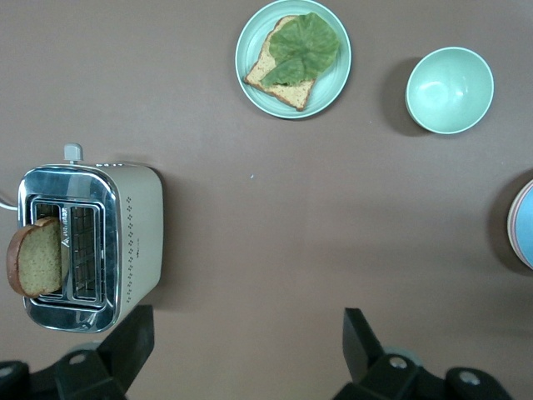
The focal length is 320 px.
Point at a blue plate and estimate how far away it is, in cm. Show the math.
Pixel: (330, 83)
Edge pixels: (235, 59), (351, 59)
Size in the image = 351 − 235 = 116 px
Real size ≈ 20.1 cm
Depth = focal length × real size / size in the image = 320 × 20.1 / 116 = 55.4 cm
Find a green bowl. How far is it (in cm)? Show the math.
Pixel: (450, 85)
Edge pixels: (412, 71), (487, 109)
Size in the image = √((487 − 412)² + (109 − 71)²) = 84 px
Real size ≈ 13.4 cm
Depth = focal length × real size / size in the image = 320 × 13.4 / 84 = 51.0 cm
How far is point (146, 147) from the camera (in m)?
0.610
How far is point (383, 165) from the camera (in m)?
0.585
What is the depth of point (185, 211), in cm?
62.1
